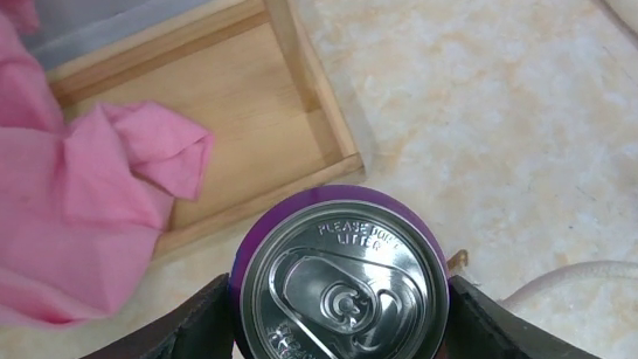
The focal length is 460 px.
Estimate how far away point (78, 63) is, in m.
0.489
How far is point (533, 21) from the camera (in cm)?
50.4
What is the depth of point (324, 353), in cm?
12.1
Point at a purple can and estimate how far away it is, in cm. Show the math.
Position in the image: (340, 288)
Edge pixels: (235, 309), (446, 285)
Size in pixels = sqrt((446 - 235)^2 + (309 - 285)^2) = 212 px
Actual size: about 5.7 cm
Depth = focal length * actual size / size in pixels = 460 * 5.7 / 212 = 12.4 cm
